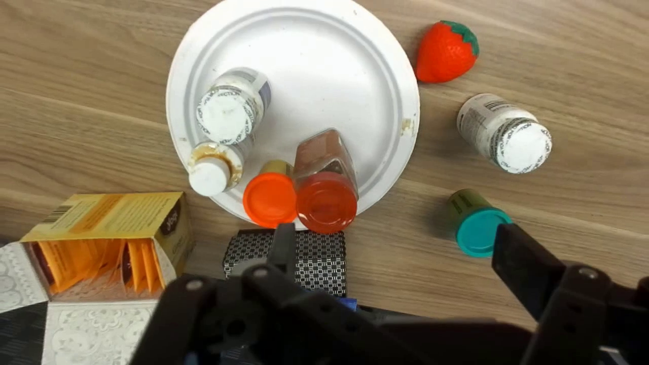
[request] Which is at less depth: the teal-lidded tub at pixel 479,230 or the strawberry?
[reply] strawberry
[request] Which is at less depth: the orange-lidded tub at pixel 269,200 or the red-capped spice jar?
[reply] red-capped spice jar
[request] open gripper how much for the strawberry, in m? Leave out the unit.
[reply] 0.045
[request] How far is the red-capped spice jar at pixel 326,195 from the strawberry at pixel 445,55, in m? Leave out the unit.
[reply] 0.141
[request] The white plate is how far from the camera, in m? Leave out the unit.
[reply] 0.320
